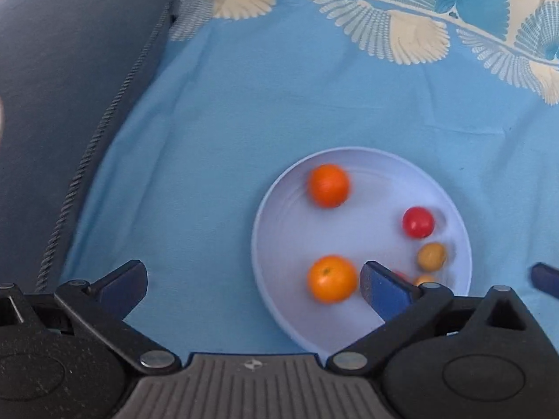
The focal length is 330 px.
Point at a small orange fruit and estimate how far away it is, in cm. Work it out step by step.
Position in the image: (332, 279)
Opposite edges: (312, 294), (352, 264)
Apparent size = sqrt((352 - 312)^2 + (294 - 264)^2) = 50 px
Actual size: about 3.6 cm
Depth = focal length * actual size / apparent size = 330 * 3.6 / 50 = 23.8 cm
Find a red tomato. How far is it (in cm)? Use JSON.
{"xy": [418, 221], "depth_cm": 25.7}
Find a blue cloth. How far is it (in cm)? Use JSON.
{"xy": [246, 98], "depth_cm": 34.8}
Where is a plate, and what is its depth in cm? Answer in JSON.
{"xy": [292, 231], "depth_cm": 26.5}
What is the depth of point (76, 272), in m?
0.24
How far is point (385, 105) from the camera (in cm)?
35.7
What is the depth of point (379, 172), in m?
0.29
